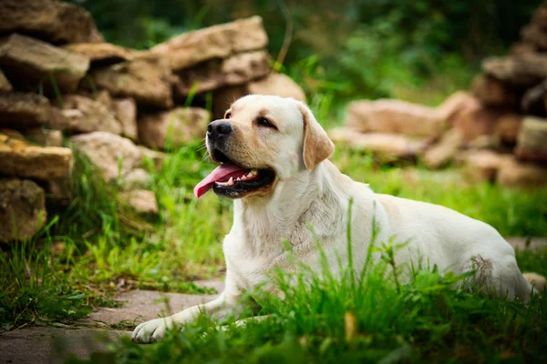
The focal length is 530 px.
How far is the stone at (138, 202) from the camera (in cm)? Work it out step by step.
Edge pixels: (118, 199), (157, 202)
Actual size ≈ 38.8 cm
Size in the image = √((157 - 118)² + (202 - 199)²) = 39 px
Distance = focal length · actual size / size in the image = 530 · 38.8 / 39 = 527.3 cm
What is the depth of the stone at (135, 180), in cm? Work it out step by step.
Edge pixels: (120, 183), (151, 179)
Actual size ≈ 31.8 cm
Size in the image = √((151 - 120)² + (183 - 179)²) = 31 px
Distance = focal length · actual size / size in the image = 530 · 31.8 / 31 = 543.7 cm
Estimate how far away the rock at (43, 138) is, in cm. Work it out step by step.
Edge pixels: (23, 133), (63, 139)
Actual size ≈ 36.9 cm
Size in the image = √((63 - 23)² + (139 - 133)²) = 40 px
Distance = focal length · actual size / size in the image = 530 · 36.9 / 40 = 488.9 cm
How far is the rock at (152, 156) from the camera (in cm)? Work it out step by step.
Edge pixels: (137, 146), (166, 155)
Actual size ≈ 34.4 cm
Size in the image = √((166 - 137)² + (155 - 146)²) = 30 px
Distance = focal length · actual size / size in the image = 530 · 34.4 / 30 = 607.7 cm
